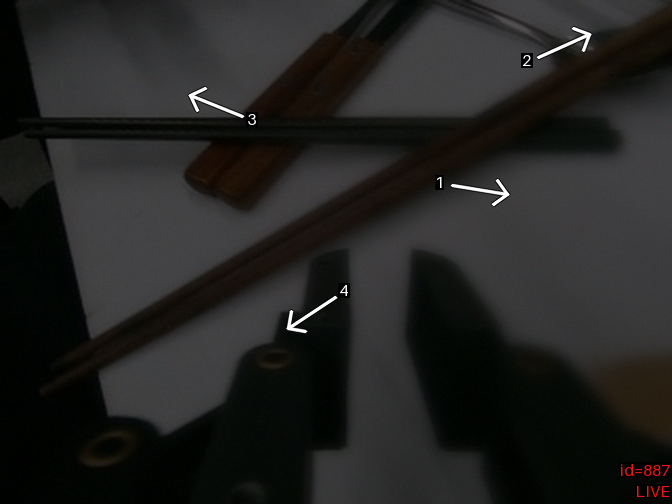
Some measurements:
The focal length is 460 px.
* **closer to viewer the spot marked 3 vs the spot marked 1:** The spot marked 1
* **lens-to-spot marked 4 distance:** 8.4 centimeters
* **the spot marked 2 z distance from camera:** 17.5 centimeters
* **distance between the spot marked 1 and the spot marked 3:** 15.9 centimeters
